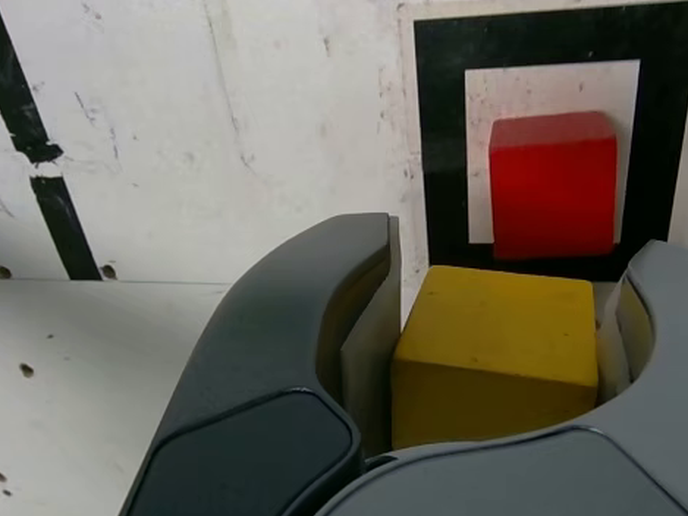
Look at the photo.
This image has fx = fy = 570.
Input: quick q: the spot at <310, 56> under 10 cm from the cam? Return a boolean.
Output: false
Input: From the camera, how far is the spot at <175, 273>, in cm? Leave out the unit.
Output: 29.0
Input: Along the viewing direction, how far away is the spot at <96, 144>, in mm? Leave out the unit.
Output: 268
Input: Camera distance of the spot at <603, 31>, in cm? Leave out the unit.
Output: 19.7
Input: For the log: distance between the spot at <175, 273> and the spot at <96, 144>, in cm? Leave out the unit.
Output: 6.9
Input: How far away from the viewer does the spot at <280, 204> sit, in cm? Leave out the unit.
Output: 25.8
